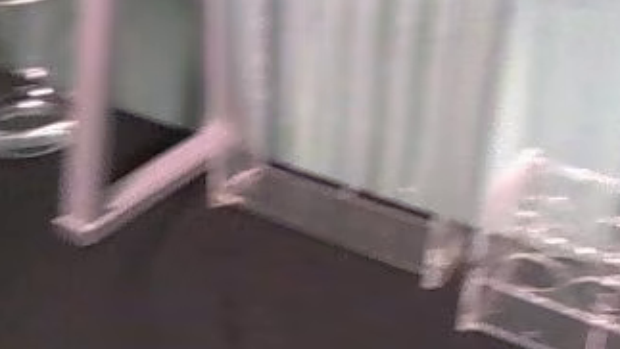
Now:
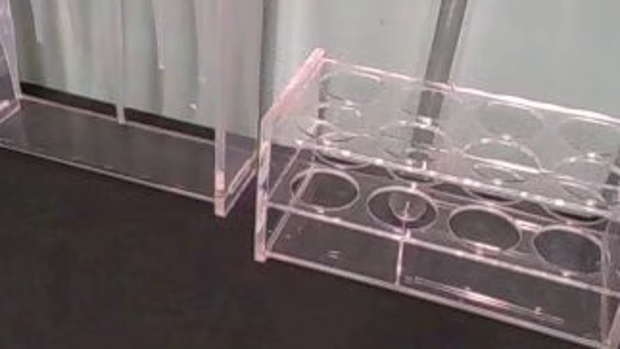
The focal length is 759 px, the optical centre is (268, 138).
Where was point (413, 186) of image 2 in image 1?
[613, 280]
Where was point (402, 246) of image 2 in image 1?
[599, 332]
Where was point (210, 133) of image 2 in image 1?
[425, 213]
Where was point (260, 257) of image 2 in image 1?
[463, 326]
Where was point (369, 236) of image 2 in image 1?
[568, 319]
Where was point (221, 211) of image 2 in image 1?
[426, 282]
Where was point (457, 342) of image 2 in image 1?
out of view
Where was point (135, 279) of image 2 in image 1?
[358, 329]
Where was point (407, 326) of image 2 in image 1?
out of view
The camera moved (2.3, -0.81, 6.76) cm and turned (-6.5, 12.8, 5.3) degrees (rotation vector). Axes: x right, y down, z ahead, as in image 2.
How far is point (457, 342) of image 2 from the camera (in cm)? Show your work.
In image 1: out of view, so can't triangulate
Depth ~ 30.6 cm
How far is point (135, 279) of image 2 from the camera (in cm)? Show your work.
In image 1: (358, 329)
Lens distortion: small
Corrected for the turn = (358, 329) rotated by (6.5, -12.8, -5.3) degrees = (201, 238)
Disparity in x = 201 - 135 = 66 px
Pixels from centre = 201 - 268 = -67 px
Depth = (focal length * move right - pixels from centre * move ahead) / disparity = (759 * 2.3 - (-67) * 6.76) / 66 = (1745.7 - (-452.92)) / 66 = 2198.62 / 66 = 33.3 cm
